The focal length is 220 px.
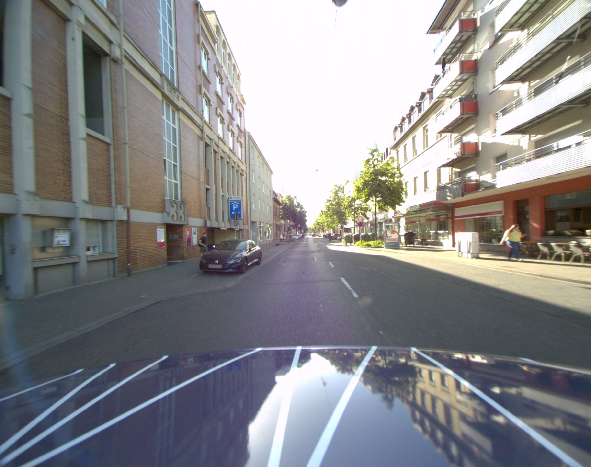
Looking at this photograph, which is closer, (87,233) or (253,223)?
(87,233)

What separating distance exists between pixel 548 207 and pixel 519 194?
1450 millimetres

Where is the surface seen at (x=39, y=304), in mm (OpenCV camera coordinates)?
(-6406, 1767, 5679)

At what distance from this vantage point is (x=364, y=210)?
33307mm

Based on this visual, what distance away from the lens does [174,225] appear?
11119mm

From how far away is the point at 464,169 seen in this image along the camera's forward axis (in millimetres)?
16647

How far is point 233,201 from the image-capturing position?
18.7 meters

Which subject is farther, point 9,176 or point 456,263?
point 456,263

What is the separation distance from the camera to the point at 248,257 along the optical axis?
1006 centimetres

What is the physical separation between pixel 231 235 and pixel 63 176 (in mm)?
18051

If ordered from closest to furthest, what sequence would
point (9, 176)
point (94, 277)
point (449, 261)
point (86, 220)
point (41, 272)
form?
point (9, 176) < point (41, 272) < point (86, 220) < point (94, 277) < point (449, 261)

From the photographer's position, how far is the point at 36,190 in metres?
5.96

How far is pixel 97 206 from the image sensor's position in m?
7.59

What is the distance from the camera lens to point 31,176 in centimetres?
579

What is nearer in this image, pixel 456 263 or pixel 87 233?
pixel 87 233

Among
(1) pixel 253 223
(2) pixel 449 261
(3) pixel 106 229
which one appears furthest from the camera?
(1) pixel 253 223

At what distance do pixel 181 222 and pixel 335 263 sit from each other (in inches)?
342

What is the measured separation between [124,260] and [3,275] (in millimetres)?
2985

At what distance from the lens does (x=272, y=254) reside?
19.7 metres

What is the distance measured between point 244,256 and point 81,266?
5261 mm

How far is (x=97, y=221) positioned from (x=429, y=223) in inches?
979

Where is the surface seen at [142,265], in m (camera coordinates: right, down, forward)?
(-6.27, 1.32, 9.24)

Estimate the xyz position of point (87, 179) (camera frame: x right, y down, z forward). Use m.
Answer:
(-6.67, -1.73, 7.31)
